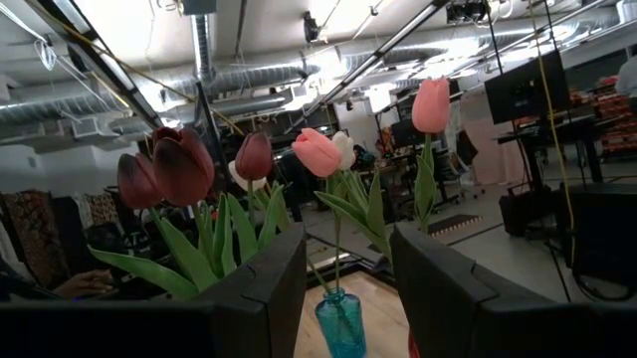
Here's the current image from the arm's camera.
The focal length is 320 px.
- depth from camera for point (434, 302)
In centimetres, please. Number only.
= 7.5
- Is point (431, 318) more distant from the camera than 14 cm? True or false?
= false
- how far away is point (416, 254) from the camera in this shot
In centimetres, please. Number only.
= 8.4
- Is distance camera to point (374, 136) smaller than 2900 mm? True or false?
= false
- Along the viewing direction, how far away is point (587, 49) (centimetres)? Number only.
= 507.3
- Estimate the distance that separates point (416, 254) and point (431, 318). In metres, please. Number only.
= 0.016
